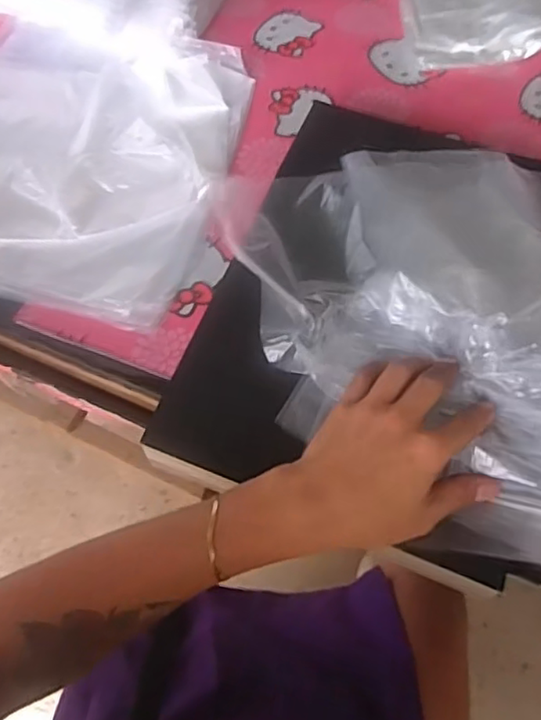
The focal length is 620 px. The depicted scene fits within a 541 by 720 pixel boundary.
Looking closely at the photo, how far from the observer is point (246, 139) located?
651 millimetres

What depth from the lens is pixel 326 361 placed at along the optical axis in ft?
1.519

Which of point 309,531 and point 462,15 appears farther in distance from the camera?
point 462,15

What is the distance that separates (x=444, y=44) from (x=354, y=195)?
33.0 cm

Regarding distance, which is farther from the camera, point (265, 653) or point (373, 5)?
point (373, 5)

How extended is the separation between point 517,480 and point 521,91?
0.491 metres

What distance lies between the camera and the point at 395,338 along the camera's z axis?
0.477 meters

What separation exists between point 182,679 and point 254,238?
1.334ft

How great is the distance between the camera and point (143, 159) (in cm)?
62.0

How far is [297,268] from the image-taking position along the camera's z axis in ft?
1.620

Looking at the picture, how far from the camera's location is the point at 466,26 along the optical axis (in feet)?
2.352

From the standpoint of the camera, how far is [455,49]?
710mm

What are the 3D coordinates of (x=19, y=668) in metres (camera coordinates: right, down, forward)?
(-0.138, 0.165, 0.349)

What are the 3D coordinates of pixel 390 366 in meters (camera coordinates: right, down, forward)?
(0.082, 0.001, 0.439)

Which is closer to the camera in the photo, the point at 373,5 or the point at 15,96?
the point at 15,96

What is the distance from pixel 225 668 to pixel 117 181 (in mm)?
484

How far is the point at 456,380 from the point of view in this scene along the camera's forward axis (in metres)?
0.469

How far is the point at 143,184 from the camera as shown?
1.999 feet

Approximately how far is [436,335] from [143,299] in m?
0.253

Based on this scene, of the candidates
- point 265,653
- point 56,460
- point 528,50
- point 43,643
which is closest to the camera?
point 43,643

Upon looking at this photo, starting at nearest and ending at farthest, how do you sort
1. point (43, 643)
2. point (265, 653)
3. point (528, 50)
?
point (43, 643)
point (265, 653)
point (528, 50)

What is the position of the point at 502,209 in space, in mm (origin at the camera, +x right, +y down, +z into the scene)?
(190, -129, 511)

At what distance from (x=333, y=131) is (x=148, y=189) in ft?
0.632
